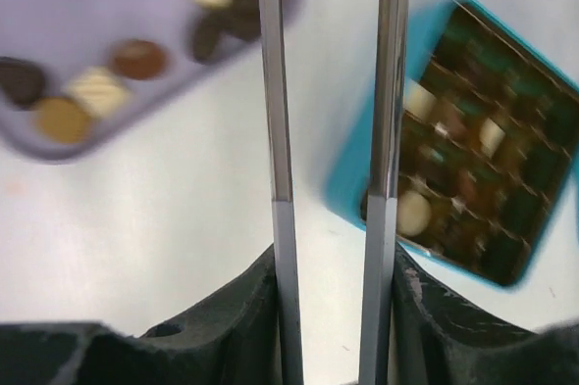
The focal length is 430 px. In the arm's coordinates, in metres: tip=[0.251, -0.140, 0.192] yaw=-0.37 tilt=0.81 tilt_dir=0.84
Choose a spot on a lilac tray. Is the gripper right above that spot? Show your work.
Lilac tray: pixel (52, 6)
Spot straight below the gripper: (253, 185)
Gap right in the image ≈ -0.119 m
Gap up in the image ≈ 0.117 m
Image right, in the arm's axes = (cos(yaw), sin(yaw)) = (cos(-0.37), sin(-0.37)) = (0.932, -0.362)
Image up, in the arm's axes = (-sin(yaw), cos(yaw)) = (0.362, 0.932)
Move = gap right × image right + gap up × image up = -0.119 × (0.932, -0.362) + 0.117 × (0.362, 0.932) = (-0.069, 0.152) m
New position = tip + move = (0.251, -0.140) + (-0.069, 0.152) = (0.182, 0.012) m
Distance to move = √((-0.069)² + 0.152²) = 0.167 m
Lined up (within 0.02 m)? 0.167 ≥ 0.02, so no
